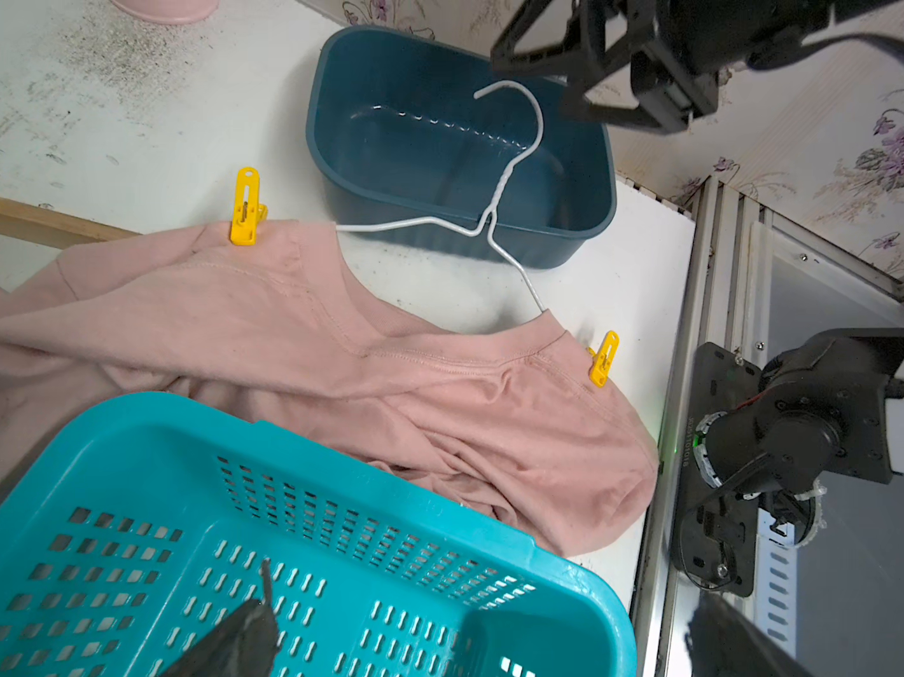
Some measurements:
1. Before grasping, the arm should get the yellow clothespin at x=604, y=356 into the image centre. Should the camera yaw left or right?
right
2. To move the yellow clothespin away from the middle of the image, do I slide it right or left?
right
